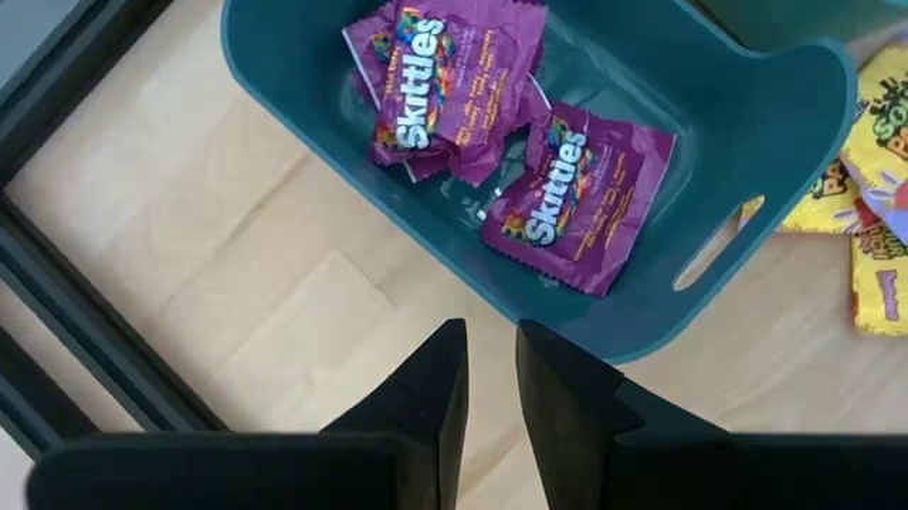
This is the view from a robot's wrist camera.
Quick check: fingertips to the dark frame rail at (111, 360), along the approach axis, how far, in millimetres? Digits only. 101
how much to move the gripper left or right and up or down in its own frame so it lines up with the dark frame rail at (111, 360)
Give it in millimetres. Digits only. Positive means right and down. -185, 71
